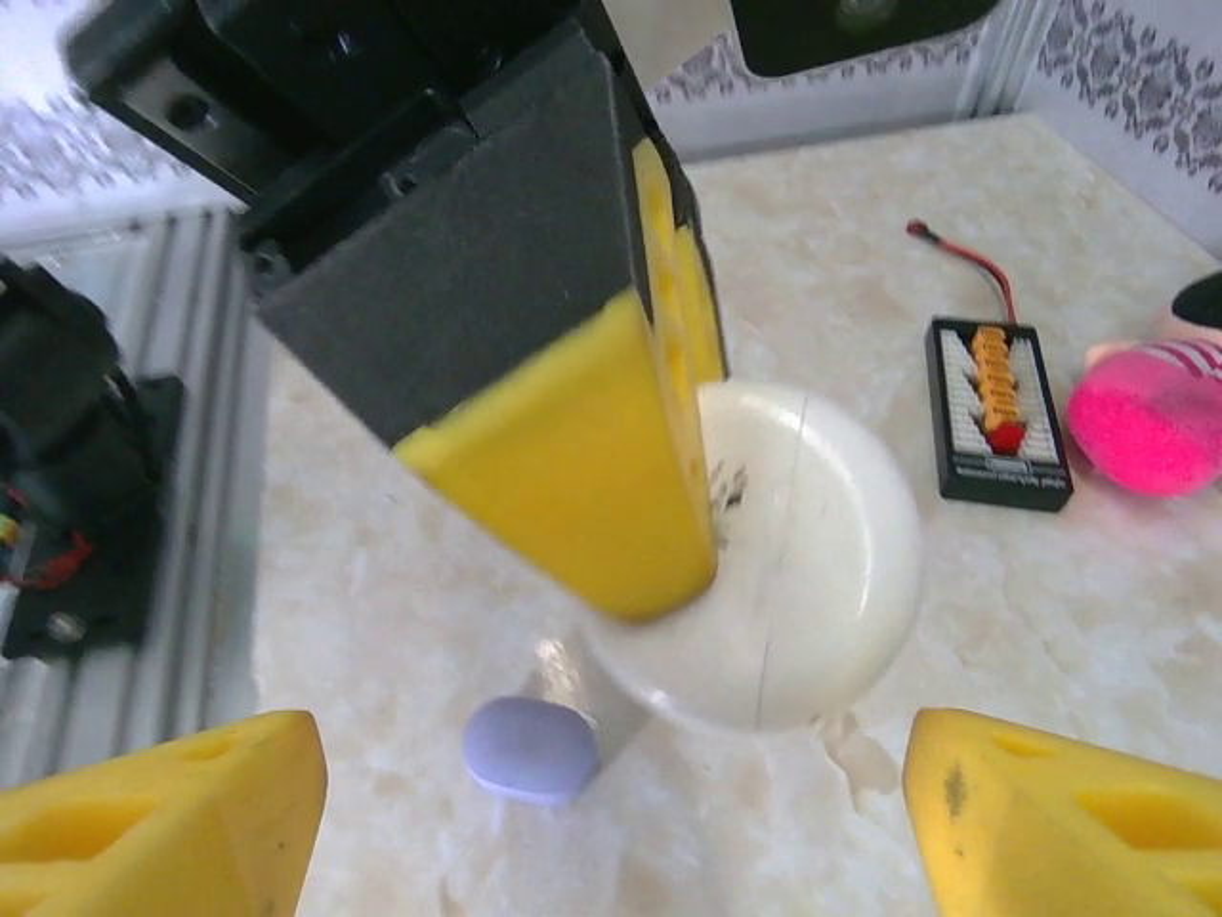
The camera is 0.353 meters above the work surface.
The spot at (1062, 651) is 0.000 meters above the work surface.
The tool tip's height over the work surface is 0.259 meters.
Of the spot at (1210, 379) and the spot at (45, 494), the spot at (45, 494) is lower.
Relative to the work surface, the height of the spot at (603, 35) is 0.306 meters.
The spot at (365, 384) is 0.288 meters above the work surface.
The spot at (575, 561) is 0.272 meters above the work surface.
